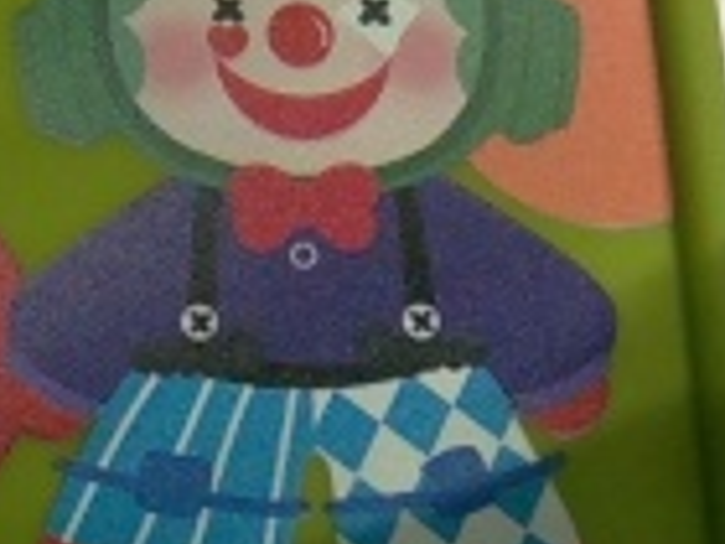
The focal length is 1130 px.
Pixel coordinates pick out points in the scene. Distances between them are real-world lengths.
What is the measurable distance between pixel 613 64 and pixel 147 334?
0.156 ft

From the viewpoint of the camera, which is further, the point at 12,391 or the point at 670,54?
the point at 670,54

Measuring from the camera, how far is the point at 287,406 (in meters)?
0.090

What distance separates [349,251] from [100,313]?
0.022m

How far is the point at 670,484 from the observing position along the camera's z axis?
91 mm

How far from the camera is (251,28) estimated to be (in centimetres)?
9.9

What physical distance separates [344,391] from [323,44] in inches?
1.20

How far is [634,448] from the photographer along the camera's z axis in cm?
9.4

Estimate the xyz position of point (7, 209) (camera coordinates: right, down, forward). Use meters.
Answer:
(-0.029, -0.005, 0.087)

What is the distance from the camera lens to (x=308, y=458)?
9.0 cm

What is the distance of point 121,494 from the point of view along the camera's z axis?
0.082 meters

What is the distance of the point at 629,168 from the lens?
0.329 feet

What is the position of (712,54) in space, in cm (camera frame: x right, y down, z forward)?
(3.0, -1.9, 10.4)

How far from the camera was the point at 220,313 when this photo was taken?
0.089 m

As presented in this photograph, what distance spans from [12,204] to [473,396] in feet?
0.133

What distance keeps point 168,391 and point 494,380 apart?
0.027 metres

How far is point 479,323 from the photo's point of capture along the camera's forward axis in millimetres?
95

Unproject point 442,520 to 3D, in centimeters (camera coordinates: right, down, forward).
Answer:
(0.6, 1.9, 9.1)

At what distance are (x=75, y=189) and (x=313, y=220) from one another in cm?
2.0
